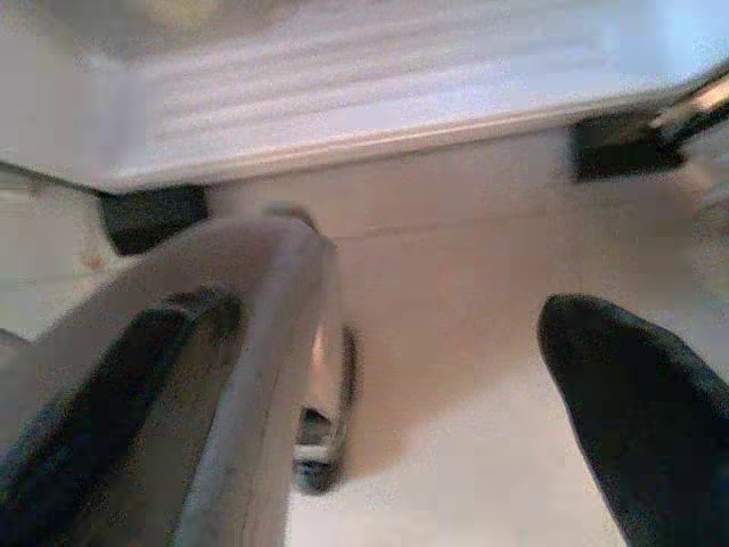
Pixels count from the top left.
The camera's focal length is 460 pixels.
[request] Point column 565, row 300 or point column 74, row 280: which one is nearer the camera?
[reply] Point column 565, row 300 is the nearer one.
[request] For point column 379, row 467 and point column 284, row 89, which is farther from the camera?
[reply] point column 379, row 467
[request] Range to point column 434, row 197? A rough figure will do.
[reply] Around 53 cm.
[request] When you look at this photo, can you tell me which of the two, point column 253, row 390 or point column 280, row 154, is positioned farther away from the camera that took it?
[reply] Point column 280, row 154 is deeper.
